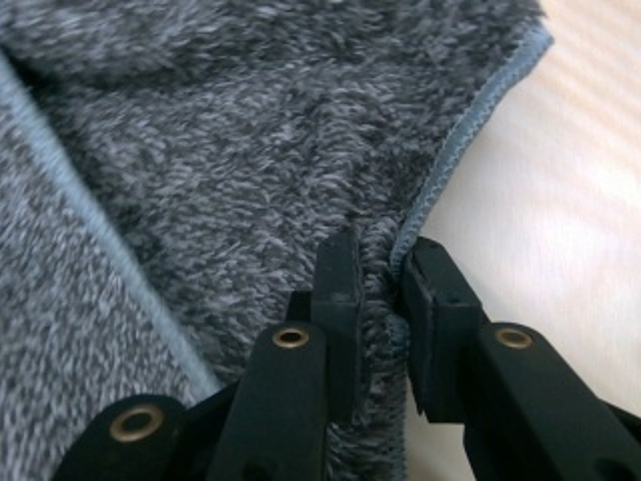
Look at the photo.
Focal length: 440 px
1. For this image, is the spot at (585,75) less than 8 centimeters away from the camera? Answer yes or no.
no
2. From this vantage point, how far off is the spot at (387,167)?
9.8 centimeters
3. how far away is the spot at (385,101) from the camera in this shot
10.2 centimeters
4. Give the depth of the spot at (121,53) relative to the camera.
10.6 centimeters
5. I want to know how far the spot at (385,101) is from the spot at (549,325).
7.0 centimeters
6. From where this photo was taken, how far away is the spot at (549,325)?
10.8 centimeters
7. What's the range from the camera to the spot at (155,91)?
10.9 centimeters
